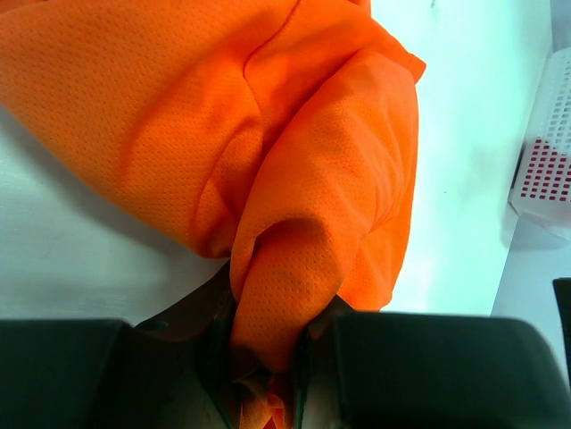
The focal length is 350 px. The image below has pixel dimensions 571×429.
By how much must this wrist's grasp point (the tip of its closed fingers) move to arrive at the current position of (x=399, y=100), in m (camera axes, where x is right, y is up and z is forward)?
(0.056, 0.069, 0.001)

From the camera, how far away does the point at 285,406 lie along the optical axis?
9.1cm

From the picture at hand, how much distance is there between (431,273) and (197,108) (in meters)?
0.345

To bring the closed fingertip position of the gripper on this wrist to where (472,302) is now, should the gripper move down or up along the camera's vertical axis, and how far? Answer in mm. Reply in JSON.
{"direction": "down", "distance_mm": 116}

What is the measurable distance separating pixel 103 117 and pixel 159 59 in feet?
0.072

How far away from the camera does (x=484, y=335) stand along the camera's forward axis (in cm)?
3.3

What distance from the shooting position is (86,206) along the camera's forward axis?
0.113 metres

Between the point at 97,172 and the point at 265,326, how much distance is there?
2.46 inches

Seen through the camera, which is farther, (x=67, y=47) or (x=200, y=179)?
(x=200, y=179)

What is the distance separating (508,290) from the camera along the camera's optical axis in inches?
29.54

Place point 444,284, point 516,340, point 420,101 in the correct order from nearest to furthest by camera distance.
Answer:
point 516,340
point 420,101
point 444,284

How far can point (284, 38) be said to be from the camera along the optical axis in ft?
0.404

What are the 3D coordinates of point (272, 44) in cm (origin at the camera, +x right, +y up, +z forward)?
(-0.3, 6.2, 12.2)

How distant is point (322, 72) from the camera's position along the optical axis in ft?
0.456

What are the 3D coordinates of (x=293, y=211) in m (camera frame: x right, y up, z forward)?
(0.003, 0.002, 0.088)

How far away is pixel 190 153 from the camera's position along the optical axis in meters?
0.106

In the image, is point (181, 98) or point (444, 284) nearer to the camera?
point (181, 98)

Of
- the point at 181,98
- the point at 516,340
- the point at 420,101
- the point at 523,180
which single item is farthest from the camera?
the point at 523,180

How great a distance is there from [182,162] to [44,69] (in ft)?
0.132

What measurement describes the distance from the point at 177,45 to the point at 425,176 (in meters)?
0.268

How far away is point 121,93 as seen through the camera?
9.2cm

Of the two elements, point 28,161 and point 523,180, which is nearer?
point 28,161

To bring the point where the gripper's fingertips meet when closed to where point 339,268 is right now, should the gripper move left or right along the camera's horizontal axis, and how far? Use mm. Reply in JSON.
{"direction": "right", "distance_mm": 20}

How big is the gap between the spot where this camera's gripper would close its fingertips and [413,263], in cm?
22.9

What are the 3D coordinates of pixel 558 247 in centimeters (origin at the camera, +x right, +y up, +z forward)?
(57.0, -5.6, 71.1)

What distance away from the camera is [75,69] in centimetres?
8.7

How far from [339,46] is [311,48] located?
0.015m
